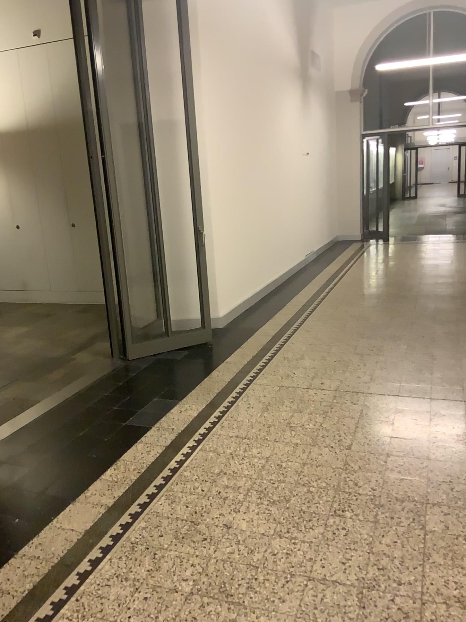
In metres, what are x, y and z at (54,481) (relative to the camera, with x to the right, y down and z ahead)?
(-0.91, 0.87, 2.83)

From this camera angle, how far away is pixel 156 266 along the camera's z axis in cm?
474

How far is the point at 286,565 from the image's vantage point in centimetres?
216

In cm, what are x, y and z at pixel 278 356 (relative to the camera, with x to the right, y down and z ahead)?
(37, 38, 456)

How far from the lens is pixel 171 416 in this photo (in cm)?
355

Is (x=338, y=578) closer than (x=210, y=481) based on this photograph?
Yes

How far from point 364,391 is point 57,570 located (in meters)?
2.33

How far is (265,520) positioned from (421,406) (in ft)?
4.91

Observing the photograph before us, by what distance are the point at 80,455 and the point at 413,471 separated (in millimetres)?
1771

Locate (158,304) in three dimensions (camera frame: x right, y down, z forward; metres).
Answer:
(-0.65, -0.05, 4.81)

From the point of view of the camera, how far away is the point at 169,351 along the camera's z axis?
488 cm

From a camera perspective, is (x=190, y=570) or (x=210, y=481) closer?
(x=190, y=570)

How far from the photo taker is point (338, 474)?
2778 millimetres

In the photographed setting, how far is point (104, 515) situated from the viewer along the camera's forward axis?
2.53 metres

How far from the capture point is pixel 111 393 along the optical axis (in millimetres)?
3977

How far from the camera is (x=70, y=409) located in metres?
3.73

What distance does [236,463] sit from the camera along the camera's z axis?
2945 mm

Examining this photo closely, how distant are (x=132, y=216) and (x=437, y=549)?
11.1 ft

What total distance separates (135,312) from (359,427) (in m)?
2.23

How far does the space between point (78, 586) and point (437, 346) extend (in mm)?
3408
